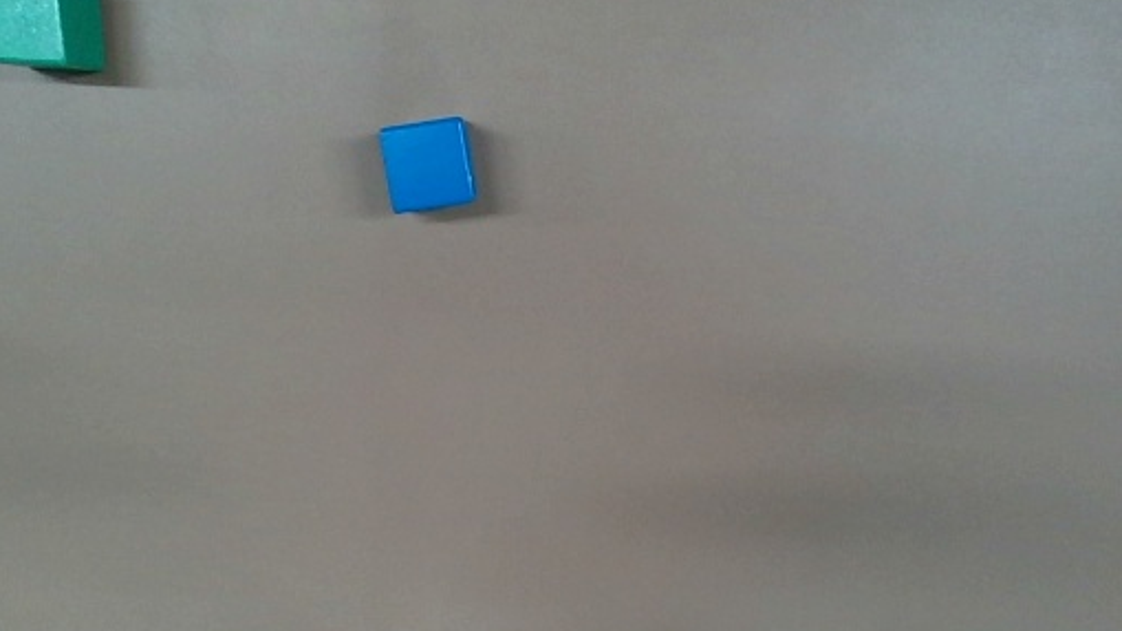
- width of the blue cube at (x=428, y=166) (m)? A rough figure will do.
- 0.05 m.
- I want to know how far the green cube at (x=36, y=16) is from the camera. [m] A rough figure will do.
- 0.47 m.
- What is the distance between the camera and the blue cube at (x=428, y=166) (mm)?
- 499 mm.
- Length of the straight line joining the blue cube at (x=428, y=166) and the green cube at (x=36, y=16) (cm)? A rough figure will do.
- 23 cm.
